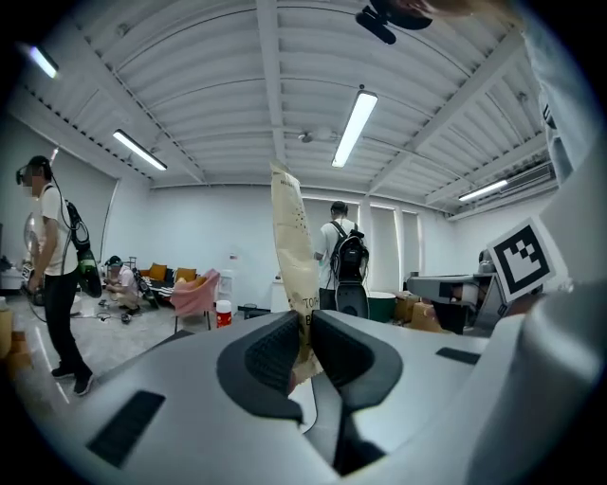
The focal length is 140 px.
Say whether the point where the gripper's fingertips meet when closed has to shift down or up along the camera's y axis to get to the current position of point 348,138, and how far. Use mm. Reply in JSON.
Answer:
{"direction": "up", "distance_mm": 1280}

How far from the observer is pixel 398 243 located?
3220 millimetres

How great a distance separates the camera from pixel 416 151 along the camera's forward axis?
1557mm

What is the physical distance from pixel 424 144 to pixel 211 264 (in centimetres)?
425.9

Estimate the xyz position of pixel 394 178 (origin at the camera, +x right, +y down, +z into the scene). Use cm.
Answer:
(191.6, -137.1, 263.7)

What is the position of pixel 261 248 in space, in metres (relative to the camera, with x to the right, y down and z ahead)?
(-0.891, 0.133, 2.867)

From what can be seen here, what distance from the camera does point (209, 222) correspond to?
2814 millimetres

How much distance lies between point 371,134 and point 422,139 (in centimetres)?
72.2

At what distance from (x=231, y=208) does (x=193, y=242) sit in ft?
3.73

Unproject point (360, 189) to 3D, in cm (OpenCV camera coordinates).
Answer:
(127.5, -119.2, 302.7)

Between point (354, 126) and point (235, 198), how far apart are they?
270.2 centimetres

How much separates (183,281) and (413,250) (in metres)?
5.41

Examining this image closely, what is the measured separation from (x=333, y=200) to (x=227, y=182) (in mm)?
2451

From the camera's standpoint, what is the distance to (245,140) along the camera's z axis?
1895 millimetres

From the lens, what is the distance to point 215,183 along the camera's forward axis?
2.77 meters

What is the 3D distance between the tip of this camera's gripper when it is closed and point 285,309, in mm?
2434

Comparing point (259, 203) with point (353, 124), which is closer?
point (353, 124)

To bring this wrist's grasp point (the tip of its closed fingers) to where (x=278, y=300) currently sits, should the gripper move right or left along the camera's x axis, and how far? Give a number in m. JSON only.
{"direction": "left", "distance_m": 0.449}

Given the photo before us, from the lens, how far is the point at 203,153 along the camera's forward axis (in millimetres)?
2086

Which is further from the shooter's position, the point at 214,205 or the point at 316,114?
the point at 214,205

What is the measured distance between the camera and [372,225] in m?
3.28

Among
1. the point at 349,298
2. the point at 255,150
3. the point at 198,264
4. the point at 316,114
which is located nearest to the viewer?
the point at 349,298

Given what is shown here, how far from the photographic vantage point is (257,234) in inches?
114.25

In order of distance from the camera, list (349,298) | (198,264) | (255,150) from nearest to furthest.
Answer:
(349,298), (255,150), (198,264)

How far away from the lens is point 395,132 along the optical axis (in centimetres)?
150.2

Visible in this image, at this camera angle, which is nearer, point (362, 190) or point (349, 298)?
point (349, 298)

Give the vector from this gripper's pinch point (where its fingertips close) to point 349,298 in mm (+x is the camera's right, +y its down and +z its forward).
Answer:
(396, 460, 1102)
